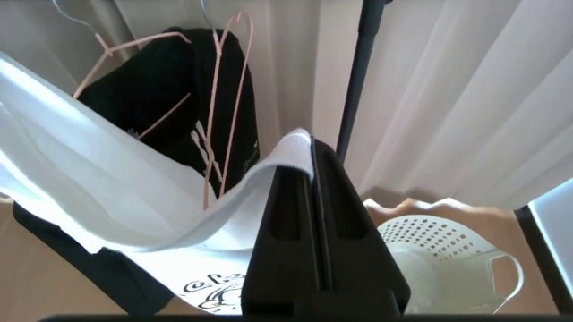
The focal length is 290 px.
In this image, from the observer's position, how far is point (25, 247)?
4.234 feet

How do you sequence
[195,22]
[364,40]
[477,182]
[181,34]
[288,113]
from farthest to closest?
[477,182], [288,113], [195,22], [181,34], [364,40]

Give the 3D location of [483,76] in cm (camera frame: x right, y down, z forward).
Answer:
(47.1, -19.7, 68.8)

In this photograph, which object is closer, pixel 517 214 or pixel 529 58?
pixel 529 58

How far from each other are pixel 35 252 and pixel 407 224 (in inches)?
63.53

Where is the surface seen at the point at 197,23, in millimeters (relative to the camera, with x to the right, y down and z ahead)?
(-179, -280, 598)

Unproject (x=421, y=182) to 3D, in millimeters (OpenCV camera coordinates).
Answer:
(540, 88, 1150)

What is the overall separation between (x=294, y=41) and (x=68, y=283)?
4.401ft

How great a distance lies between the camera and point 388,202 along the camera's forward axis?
4.298 feet

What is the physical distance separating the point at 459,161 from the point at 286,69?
71.6 cm

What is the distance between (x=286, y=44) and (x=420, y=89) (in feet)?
1.18

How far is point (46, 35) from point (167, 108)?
0.38 metres

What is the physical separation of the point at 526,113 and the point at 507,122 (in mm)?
49

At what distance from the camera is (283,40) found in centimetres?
63.2

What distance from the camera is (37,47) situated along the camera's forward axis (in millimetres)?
647

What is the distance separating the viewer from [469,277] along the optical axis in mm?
1060

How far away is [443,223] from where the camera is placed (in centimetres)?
110.3

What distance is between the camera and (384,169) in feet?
3.53

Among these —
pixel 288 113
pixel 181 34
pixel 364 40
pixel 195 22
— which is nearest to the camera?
pixel 364 40

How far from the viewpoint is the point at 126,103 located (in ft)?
1.48

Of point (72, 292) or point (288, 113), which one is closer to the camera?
point (288, 113)

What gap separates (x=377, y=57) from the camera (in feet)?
2.17
